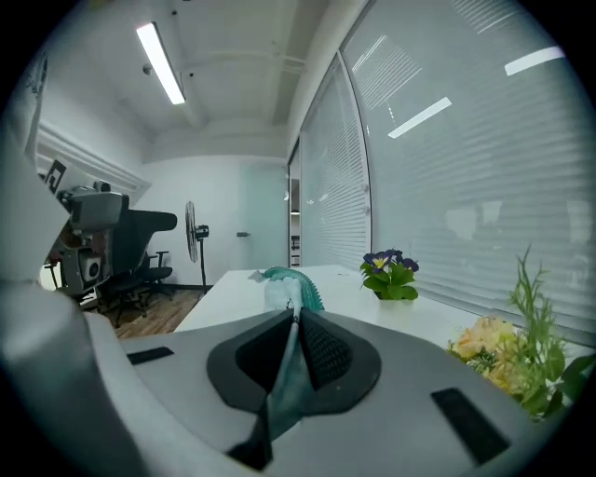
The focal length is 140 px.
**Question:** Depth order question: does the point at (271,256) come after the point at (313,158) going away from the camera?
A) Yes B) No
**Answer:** A

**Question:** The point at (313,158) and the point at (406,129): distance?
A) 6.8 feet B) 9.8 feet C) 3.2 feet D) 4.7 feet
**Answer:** C

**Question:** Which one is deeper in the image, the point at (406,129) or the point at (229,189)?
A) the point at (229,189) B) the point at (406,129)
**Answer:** A

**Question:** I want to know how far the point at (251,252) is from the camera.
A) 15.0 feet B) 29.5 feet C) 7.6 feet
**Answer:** C

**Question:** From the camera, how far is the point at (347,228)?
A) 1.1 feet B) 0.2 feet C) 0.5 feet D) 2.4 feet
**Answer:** D

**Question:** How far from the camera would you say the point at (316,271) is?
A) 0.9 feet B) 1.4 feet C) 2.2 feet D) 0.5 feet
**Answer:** C

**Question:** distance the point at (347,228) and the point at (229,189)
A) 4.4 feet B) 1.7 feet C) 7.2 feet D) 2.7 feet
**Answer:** C

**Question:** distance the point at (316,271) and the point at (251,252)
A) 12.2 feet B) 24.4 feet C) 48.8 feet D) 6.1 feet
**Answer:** D

